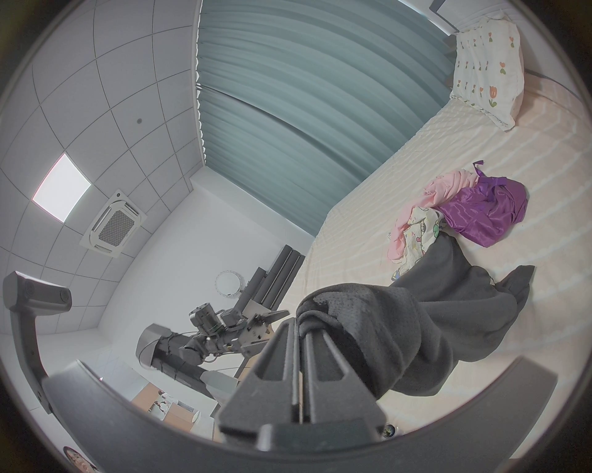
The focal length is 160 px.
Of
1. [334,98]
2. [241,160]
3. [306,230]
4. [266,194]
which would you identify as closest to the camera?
[334,98]

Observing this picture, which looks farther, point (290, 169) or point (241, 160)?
point (241, 160)

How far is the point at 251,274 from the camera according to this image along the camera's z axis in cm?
299.6

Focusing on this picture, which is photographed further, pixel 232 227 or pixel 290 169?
pixel 232 227

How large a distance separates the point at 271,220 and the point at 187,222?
176.7 centimetres

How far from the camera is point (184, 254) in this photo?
272.1 cm

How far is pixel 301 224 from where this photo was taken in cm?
316.3

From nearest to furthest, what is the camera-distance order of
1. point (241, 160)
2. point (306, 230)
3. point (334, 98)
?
point (334, 98), point (241, 160), point (306, 230)

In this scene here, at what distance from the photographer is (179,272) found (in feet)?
8.54

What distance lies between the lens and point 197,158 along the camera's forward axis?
2.66m

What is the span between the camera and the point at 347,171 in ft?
5.73

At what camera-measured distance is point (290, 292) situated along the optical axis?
138.1 centimetres

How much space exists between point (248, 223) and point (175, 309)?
7.198 ft

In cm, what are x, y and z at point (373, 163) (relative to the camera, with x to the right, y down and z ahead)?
(83.5, -79.0, 151.4)

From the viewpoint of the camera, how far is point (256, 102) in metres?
1.48

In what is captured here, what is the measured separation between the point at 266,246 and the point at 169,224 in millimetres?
2117

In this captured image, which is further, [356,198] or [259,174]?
[259,174]

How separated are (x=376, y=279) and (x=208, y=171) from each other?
11.711ft

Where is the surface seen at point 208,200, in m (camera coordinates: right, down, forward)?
(-1.852, -0.782, 3.120)

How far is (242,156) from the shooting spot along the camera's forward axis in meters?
2.34

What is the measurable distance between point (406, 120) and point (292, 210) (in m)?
2.25

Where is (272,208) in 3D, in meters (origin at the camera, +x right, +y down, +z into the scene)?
(-0.464, -0.574, 3.171)

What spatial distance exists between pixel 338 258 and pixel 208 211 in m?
3.04
